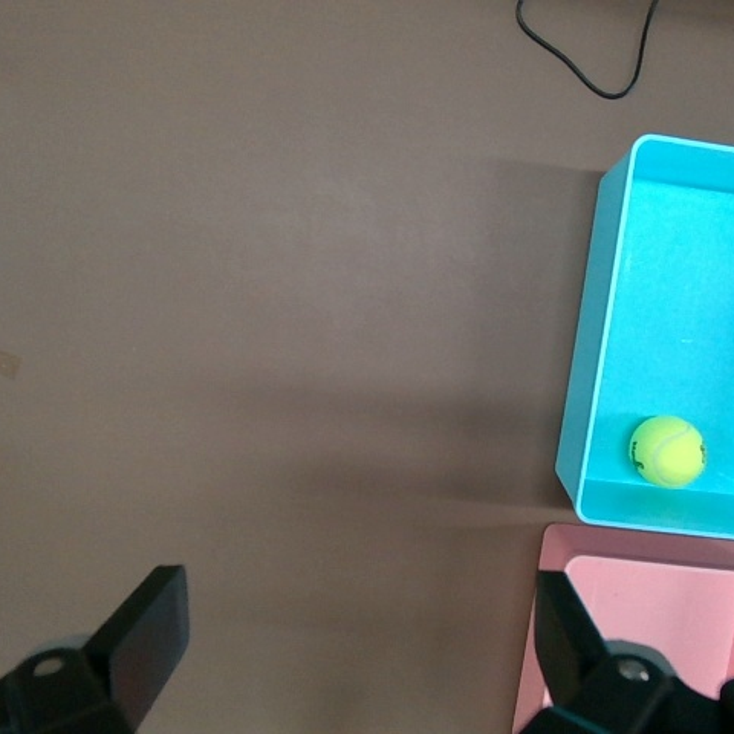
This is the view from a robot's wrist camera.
- Is the fingertip distance to the blue bin at (595, 337) shorter than 60 cm?
(A) Yes
(B) No
- A
